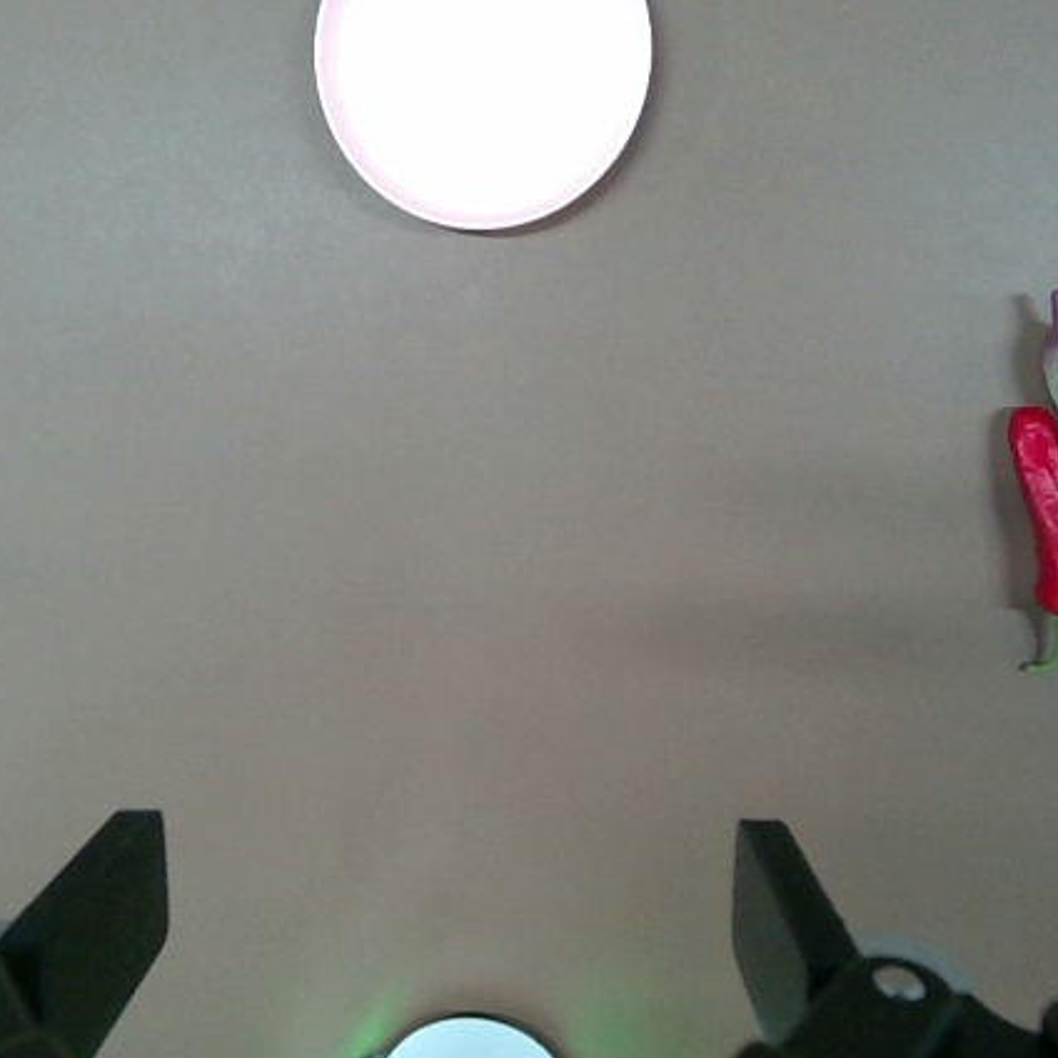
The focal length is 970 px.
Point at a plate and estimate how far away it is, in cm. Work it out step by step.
Pixel: (485, 36)
Edge pixels: (315, 64), (650, 64)
Apparent size = 650 − 315 = 335 px
Actual size ≈ 19.7 cm
Depth = focal length × actual size / apparent size = 970 × 19.7 / 335 = 57.0 cm
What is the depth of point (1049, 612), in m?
0.61
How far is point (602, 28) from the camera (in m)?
0.57
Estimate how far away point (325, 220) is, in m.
0.61
